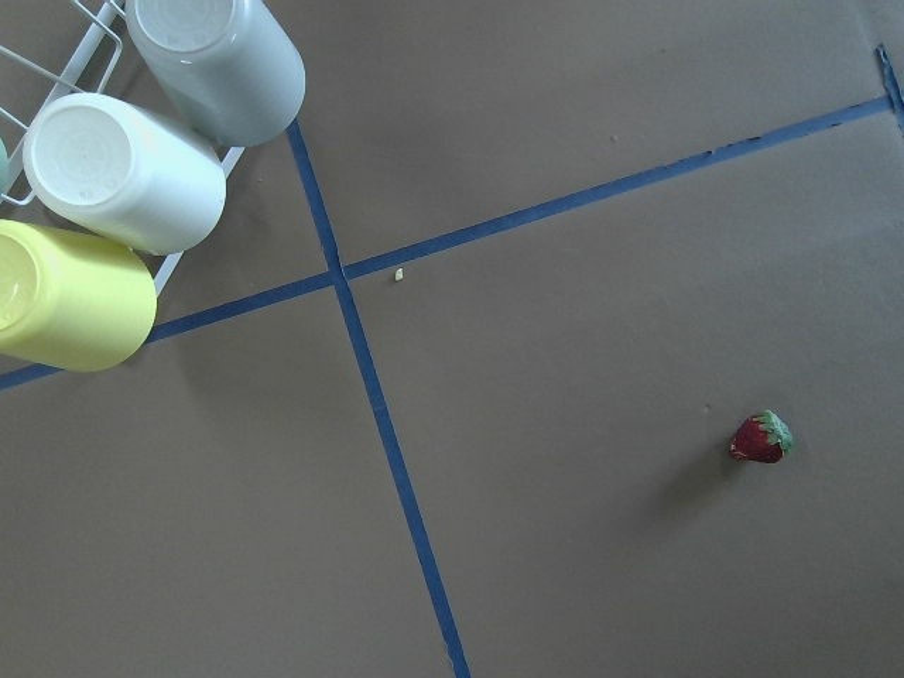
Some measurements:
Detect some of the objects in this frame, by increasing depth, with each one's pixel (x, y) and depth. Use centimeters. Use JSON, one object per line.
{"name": "white cup", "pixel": [132, 175], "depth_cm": 28.9}
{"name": "yellow cup", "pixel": [69, 301], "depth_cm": 29.3}
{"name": "white cup", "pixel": [228, 67], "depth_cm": 30.4}
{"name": "red strawberry", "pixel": [763, 437], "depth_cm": 40.1}

